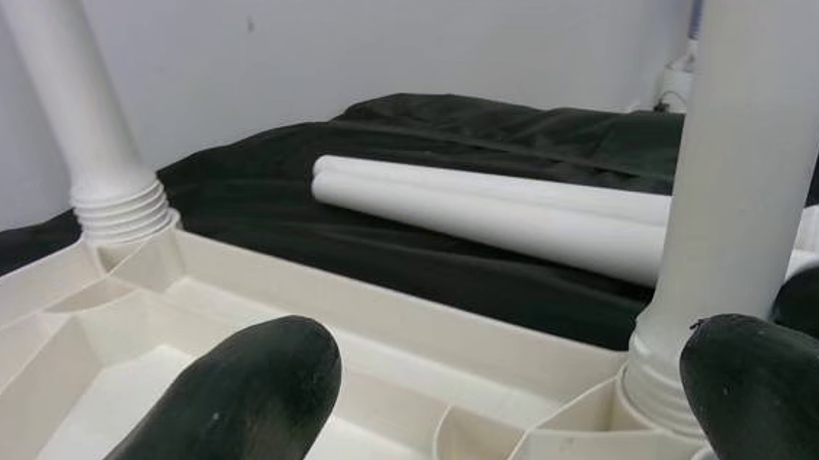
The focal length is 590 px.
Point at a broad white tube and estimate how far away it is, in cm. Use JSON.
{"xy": [779, 15], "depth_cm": 15.1}
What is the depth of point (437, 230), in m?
0.424
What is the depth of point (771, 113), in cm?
16.4
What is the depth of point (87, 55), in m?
0.318
